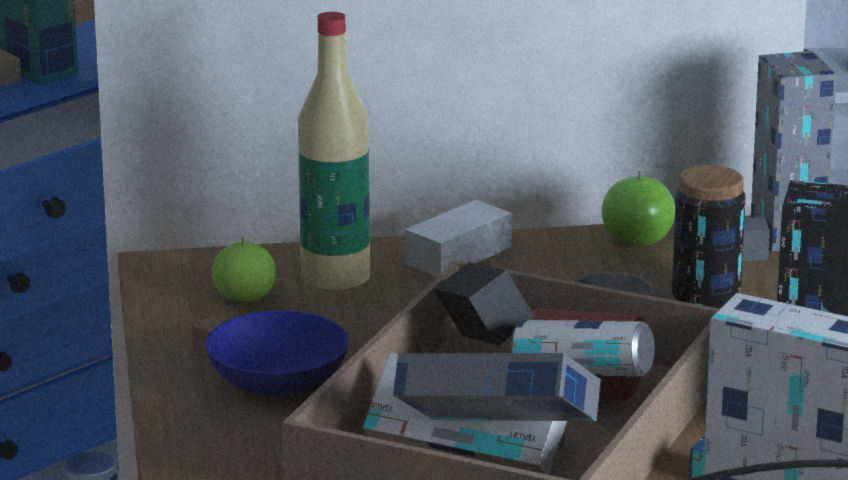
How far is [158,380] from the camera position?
285.2cm

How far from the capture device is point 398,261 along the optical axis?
122.72 inches

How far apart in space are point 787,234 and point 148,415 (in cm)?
65.7

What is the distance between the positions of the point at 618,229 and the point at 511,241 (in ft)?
0.41

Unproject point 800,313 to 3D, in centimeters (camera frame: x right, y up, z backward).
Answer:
(30.5, -6.0, -227.1)

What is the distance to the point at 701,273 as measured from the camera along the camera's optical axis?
297.8 centimetres

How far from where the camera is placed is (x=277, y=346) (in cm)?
289.2

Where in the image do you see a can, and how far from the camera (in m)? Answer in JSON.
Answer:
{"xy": [590, 344], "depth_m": 2.709}

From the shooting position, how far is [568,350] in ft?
8.92

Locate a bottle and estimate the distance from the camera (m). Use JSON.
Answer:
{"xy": [333, 169], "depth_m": 2.992}

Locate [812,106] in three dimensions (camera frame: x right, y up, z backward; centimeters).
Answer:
(42.6, 14.6, -307.5)

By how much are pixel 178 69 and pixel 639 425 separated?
80.6 centimetres

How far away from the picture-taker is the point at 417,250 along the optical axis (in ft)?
10.14

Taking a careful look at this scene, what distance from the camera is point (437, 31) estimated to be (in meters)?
3.18

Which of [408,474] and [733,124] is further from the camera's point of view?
[733,124]

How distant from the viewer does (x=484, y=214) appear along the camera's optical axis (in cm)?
313.1

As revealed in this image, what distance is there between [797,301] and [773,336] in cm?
55.4

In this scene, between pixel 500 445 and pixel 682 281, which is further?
pixel 682 281
